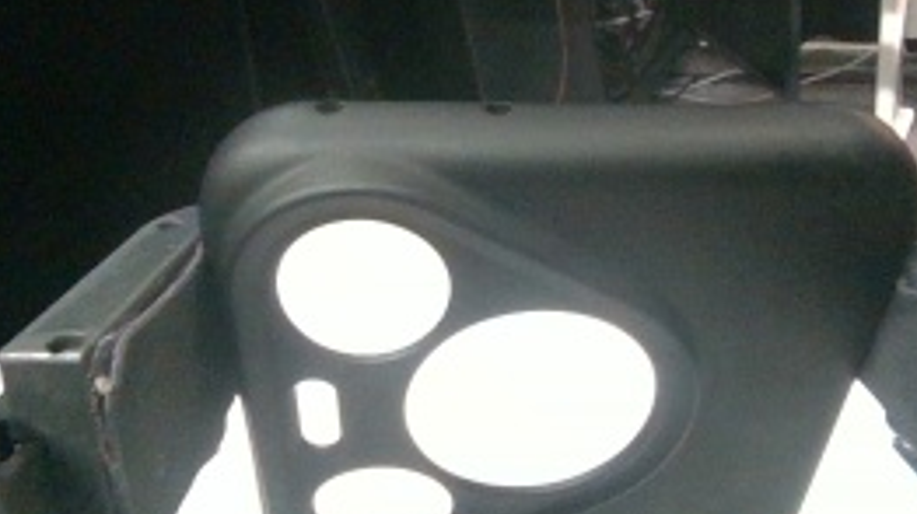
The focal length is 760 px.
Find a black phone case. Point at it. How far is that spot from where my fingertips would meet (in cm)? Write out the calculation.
Where the fingertips would meet: pixel (531, 244), depth ≈ 11.2 cm
Black phone case: pixel (554, 361), depth ≈ 8.3 cm
Ahead = object depth − fingertip depth = 8.3 − 11.2 = -2.9 cm
Right of the fingertips ≈ 0.0 cm
Down from the fingertips ≈ 1.1 cm
Total distance = √(ahead² + right² + down²) = √((-2.9)² + 0.0² + 1.1²) = 3.1 cm
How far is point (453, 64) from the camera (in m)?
1.64
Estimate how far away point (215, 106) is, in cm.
147.2
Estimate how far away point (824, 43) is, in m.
2.00
